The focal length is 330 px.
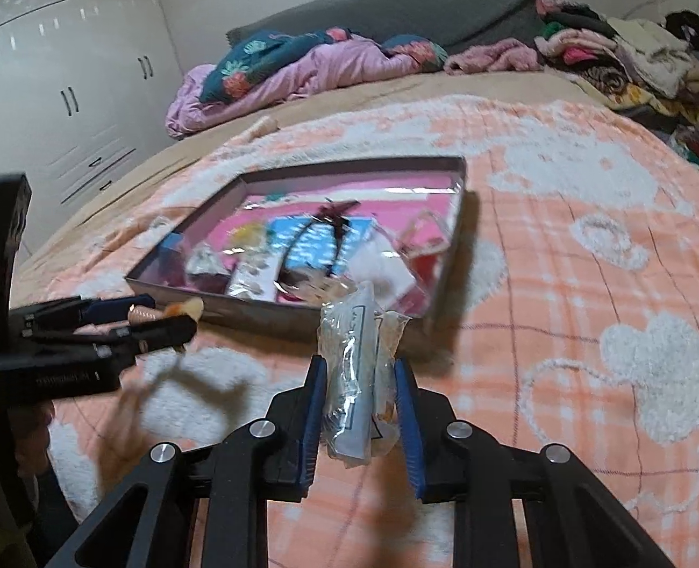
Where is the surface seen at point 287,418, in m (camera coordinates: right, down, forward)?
(-0.017, 0.035, 0.081)

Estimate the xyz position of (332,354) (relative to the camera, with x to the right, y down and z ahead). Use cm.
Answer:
(-0.7, 2.6, 12.1)

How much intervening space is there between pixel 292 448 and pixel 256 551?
0.031m

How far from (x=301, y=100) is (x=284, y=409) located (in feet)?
5.039

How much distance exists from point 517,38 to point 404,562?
2.166 meters

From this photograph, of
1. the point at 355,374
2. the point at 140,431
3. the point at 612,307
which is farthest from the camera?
the point at 140,431

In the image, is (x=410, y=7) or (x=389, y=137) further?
(x=410, y=7)

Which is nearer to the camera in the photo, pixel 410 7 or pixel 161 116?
pixel 410 7

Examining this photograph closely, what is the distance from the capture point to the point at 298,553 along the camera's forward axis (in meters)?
0.120

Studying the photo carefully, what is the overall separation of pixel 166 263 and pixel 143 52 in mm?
2936

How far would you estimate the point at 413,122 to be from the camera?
1.947ft

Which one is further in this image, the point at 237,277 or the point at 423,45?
the point at 423,45

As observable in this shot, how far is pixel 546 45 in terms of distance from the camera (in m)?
1.178

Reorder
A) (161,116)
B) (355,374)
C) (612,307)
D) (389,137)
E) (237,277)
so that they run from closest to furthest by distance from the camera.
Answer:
(355,374) < (612,307) < (237,277) < (389,137) < (161,116)

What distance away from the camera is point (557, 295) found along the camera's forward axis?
0.189m

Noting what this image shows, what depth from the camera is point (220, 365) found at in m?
0.229

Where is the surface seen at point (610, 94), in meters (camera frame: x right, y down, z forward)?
(1.133, -0.834, 0.917)

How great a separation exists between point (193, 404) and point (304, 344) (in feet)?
0.308

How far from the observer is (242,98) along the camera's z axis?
4.587 ft

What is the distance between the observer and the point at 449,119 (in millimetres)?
572

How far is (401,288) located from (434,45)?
1545mm

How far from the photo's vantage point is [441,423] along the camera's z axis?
0.078m

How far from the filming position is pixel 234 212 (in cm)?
42.0
